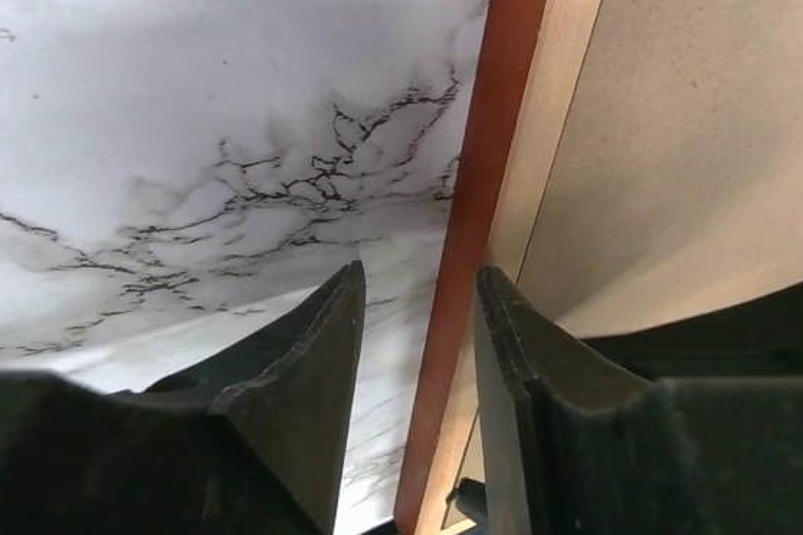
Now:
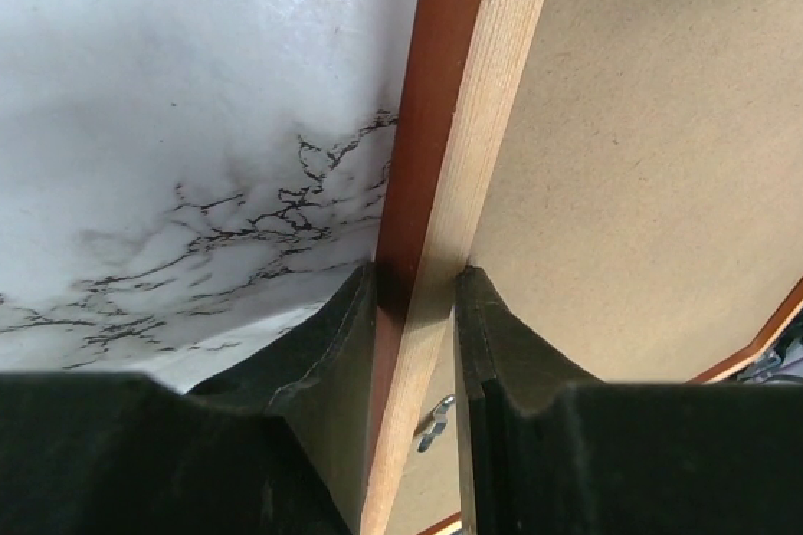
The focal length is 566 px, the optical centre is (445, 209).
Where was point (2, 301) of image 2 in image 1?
[55, 238]
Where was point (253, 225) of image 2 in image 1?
[287, 189]
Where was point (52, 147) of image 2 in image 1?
[116, 92]
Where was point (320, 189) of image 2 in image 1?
[350, 160]
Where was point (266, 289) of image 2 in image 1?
[293, 257]
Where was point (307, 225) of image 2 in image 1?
[336, 195]
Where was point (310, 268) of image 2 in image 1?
[335, 240]
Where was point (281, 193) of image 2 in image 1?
[314, 160]
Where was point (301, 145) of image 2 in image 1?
[336, 114]
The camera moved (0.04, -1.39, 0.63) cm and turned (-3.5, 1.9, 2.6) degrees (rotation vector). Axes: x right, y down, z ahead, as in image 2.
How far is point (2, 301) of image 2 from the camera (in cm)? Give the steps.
In image 1: (55, 238)
Lens distortion: small
With the camera's turn undone = (55, 238) rotated by (3.5, -1.9, -2.6) degrees = (29, 222)
Disparity in y = 222 - 301 = -79 px
Pixels from centre = 222 - 209 = 13 px
Depth = (focal length * move down - pixels from centre * move ahead) / disparity = (566 * (-1.39) - 13 * 0.63) / (-79) = (-786.74 - 8.19) / (-79) = -794.93 / (-79) = 10.1 cm
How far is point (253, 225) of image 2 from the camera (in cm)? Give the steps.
In image 1: (287, 189)
Lens distortion: small
With the camera's turn undone = (287, 189) rotated by (3.5, -1.9, -2.6) degrees = (264, 162)
Disparity in y = 162 - 225 = -63 px
Pixels from centre = 162 - 209 = -47 px
Depth = (focal length * move down - pixels from centre * move ahead) / disparity = (566 * (-1.39) - (-47) * 0.63) / (-63) = (-786.74 - (-29.61)) / (-63) = -757.13 / (-63) = 12.0 cm
